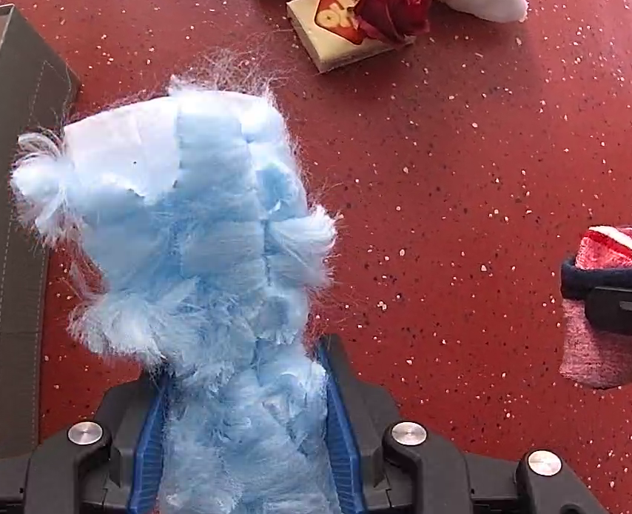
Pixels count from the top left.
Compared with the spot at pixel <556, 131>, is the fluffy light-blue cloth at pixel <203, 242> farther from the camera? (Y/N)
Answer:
N
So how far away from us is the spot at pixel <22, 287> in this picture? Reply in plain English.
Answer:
The picture puts the spot at pixel <22, 287> at a depth of 230 millimetres.
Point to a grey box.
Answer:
<7, 242>
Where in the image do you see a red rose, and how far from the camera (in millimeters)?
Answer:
<396, 5>, 229 millimetres
